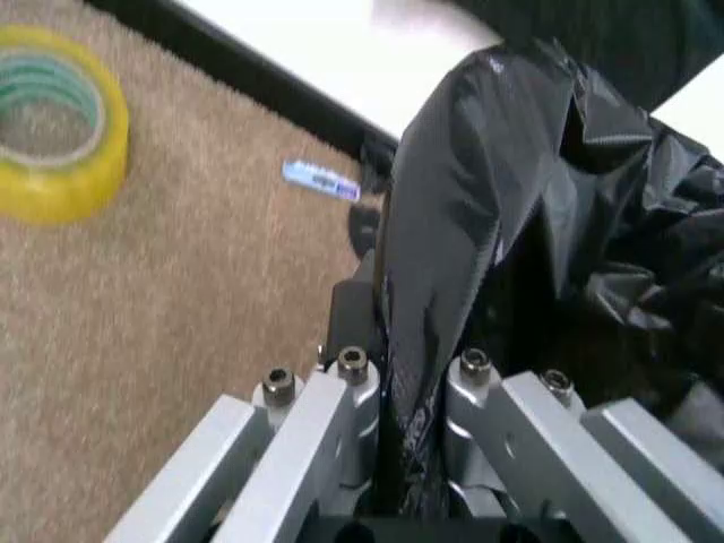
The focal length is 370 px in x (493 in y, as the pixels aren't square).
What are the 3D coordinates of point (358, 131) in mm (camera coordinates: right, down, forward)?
(-1, -134, 463)

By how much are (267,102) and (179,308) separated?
0.212 m

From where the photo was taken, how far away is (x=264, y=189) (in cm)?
42.7

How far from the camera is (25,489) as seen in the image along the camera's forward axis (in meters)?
0.258

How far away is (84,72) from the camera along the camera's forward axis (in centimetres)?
32.1

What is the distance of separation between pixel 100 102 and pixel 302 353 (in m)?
0.253

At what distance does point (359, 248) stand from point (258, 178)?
0.442ft

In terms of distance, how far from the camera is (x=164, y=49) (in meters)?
0.403

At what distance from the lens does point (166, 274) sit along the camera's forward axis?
0.355 meters

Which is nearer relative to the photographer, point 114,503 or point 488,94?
point 488,94

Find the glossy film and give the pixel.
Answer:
(453,226)

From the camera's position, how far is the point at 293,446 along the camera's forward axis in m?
0.067

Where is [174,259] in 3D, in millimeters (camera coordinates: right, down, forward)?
(-182, -10, 362)

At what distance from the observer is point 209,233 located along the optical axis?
0.385 metres

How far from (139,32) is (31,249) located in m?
0.203

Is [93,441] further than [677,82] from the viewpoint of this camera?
No

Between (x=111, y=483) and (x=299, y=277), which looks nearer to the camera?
(x=111, y=483)

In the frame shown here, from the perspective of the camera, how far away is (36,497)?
0.260m
